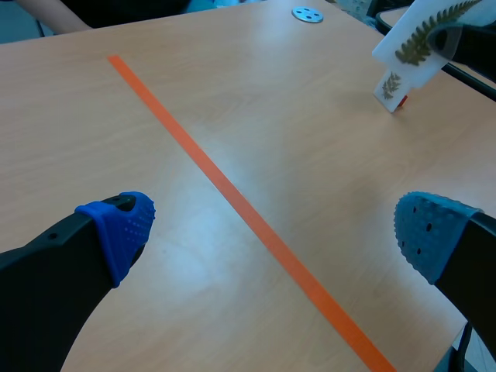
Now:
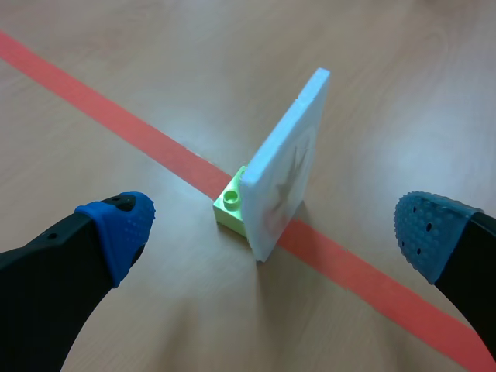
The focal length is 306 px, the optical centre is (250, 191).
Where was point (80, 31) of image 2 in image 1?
[195, 103]
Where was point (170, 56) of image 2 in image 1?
[239, 132]
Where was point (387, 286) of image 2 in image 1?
[313, 282]
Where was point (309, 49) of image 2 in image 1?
[317, 151]
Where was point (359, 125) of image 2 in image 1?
[330, 201]
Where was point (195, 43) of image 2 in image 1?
[255, 129]
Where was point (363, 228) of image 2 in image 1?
[311, 252]
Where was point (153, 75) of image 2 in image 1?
[227, 140]
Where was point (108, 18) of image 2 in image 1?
[211, 100]
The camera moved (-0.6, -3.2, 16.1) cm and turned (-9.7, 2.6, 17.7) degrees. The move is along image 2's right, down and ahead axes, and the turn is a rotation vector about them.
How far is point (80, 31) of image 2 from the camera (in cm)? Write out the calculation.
Match in image 1: (195, 103)
Lens distortion: small
Corrected for the turn = (195, 103) rotated by (9.7, -2.6, -17.7) degrees = (143, 68)
Shift in x = 143 - 80 = 63 px
Pixels from centre = 143 - 250 = -107 px
Depth = (focal length × move right - pixels from centre × move ahead) / shift = (306 × (-0.6) - (-107) × 16.1) / 63 = (-183.6 - (-1722.7)) / 63 = 1539.1 / 63 = 24.4 cm
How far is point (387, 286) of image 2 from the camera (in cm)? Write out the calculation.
Match in image 1: (313, 282)
Lens distortion: small
Corrected for the turn = (313, 282) rotated by (9.7, -2.6, -17.7) degrees = (313, 208)
Shift in y = 208 - 286 = -78 px
Pixels from centre = 208 - 191 = 17 px
Depth = (focal length × move down - pixels from centre × move ahead) / shift = (306 × (-3.2) - 17 × 16.1) / (-78) = (-979.2 - 273.7) / (-78) = -1252.9 / (-78) = 16.1 cm
